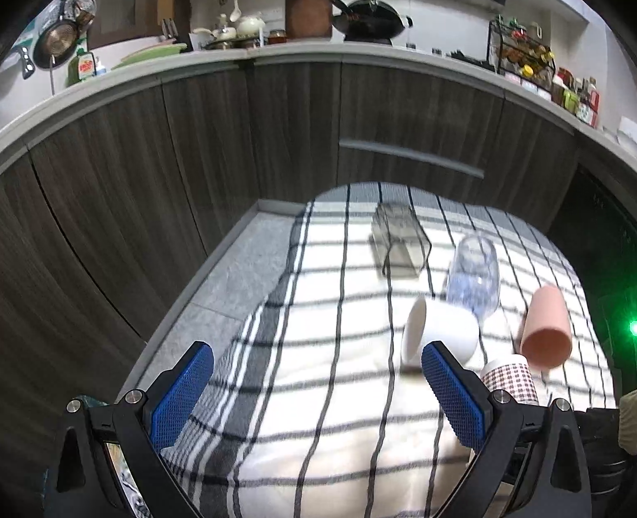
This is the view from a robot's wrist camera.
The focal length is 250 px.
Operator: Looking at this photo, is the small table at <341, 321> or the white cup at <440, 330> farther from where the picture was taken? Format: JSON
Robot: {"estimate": "small table"}
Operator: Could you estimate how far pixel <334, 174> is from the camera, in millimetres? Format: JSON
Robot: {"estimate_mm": 1036}
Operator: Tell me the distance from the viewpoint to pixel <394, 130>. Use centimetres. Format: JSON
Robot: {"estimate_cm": 83.2}
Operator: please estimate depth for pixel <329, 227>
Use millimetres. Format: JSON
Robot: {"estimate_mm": 405}
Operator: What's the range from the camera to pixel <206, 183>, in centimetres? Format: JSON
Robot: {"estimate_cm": 80.3}
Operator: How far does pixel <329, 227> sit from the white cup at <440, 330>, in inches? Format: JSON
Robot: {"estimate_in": 9.9}
